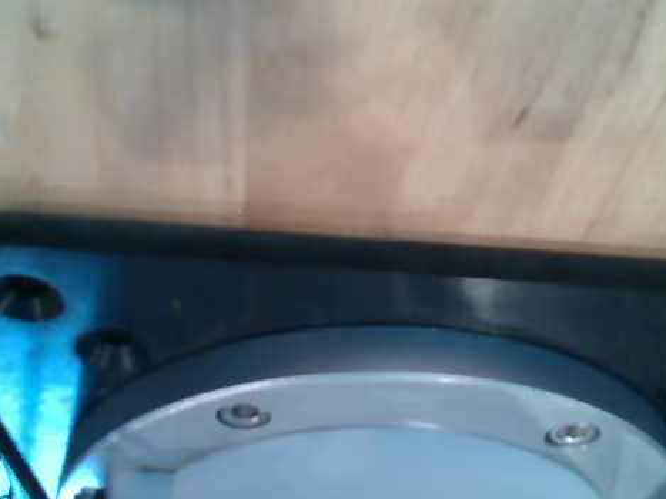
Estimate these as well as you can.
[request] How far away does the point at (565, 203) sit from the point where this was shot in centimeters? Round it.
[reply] From the look of it, the point at (565, 203) is 12 centimetres from the camera.
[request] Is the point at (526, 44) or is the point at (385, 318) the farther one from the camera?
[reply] Between the point at (526, 44) and the point at (385, 318), the more distant from the lens is the point at (385, 318).
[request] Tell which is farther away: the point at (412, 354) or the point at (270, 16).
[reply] Depth comparison of the point at (412, 354) and the point at (270, 16): the farther is the point at (412, 354).
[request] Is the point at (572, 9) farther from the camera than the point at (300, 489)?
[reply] No
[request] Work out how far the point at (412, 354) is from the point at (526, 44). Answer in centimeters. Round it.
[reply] The real-world distance between the point at (412, 354) and the point at (526, 44) is approximately 5 centimetres.
